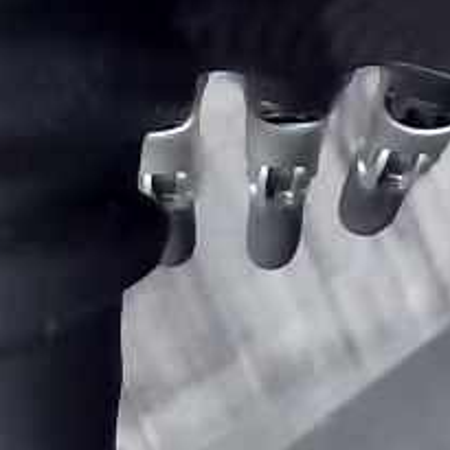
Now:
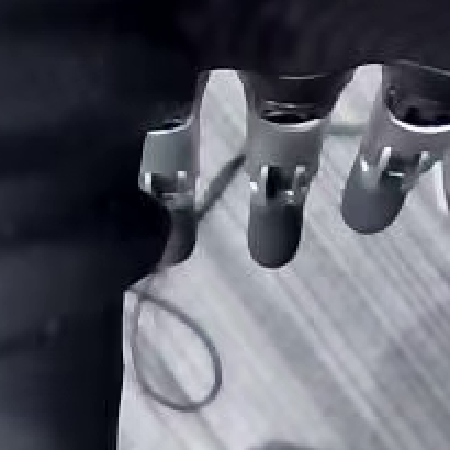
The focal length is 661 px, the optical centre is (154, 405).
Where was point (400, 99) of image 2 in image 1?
on the gripper
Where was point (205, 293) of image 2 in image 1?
out of view
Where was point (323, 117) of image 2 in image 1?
on the gripper
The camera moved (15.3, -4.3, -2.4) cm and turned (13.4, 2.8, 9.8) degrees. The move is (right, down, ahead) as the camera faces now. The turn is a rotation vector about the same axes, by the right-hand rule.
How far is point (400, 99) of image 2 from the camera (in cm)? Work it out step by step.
Same point in image 1: it moves with the camera, so can't triangulate
Depth: about 12.1 cm
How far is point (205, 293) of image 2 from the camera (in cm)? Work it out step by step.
Same point in image 1: out of view, so can't triangulate
Depth: about 62.4 cm
